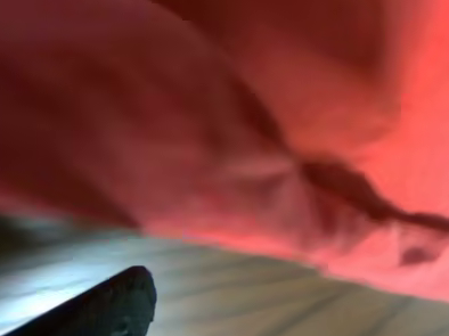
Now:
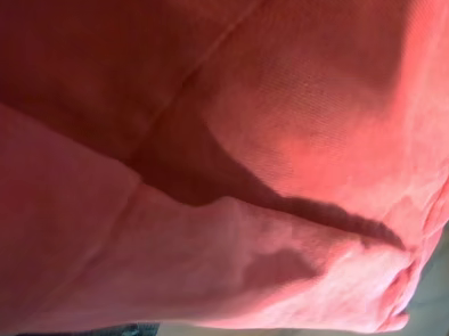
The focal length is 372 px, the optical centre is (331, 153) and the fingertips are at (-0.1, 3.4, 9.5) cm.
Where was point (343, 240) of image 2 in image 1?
[446, 237]
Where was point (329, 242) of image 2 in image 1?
[438, 239]
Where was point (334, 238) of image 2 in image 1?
[441, 236]
